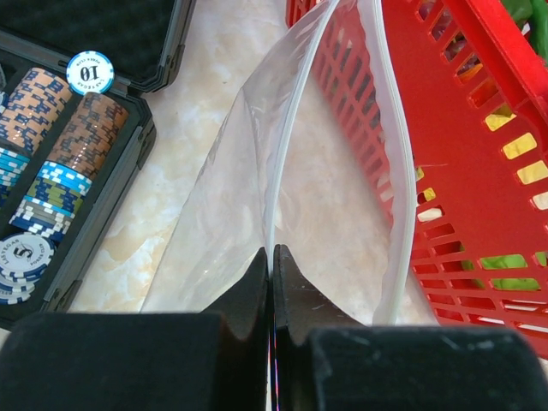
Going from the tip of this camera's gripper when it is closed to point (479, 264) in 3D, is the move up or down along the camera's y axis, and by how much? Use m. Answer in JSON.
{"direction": "down", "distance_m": 0.021}

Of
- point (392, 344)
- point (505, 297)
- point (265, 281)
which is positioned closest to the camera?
point (392, 344)

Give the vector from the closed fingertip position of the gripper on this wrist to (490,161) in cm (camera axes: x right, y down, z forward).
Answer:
(11.9, -4.4, 5.3)

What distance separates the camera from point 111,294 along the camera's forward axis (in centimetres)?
32.4

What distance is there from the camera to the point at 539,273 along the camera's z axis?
0.668 ft

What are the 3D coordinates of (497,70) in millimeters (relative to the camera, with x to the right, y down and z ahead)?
(104, -63, 170)

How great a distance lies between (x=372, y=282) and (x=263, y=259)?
0.26 metres

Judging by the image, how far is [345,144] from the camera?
40.4 cm

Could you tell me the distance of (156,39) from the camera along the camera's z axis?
324 millimetres

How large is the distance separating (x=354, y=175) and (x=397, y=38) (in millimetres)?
175

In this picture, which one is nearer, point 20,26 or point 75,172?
point 75,172

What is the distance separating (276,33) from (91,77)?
0.714ft

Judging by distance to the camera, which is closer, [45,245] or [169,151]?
[45,245]

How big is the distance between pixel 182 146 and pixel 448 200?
0.25 metres

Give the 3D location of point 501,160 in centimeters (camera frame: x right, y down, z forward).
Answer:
(12.0, -2.4, 19.4)

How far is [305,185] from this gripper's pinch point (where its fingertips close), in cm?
24.0

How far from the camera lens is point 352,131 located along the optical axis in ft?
1.26

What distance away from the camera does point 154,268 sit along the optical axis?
0.34 metres

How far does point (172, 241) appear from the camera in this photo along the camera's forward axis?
0.34 metres

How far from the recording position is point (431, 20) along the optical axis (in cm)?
20.4

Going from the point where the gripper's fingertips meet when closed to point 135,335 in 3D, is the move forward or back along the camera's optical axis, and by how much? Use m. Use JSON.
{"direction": "back", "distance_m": 0.117}

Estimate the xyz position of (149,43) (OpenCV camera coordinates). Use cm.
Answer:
(-11.1, -14.5, 32.7)

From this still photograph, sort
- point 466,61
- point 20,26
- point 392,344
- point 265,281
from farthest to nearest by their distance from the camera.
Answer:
point 20,26, point 466,61, point 265,281, point 392,344

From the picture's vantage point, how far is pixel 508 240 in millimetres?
217

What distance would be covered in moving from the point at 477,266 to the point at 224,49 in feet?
1.10

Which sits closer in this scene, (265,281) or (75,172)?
(265,281)

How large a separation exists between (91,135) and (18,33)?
0.13 m
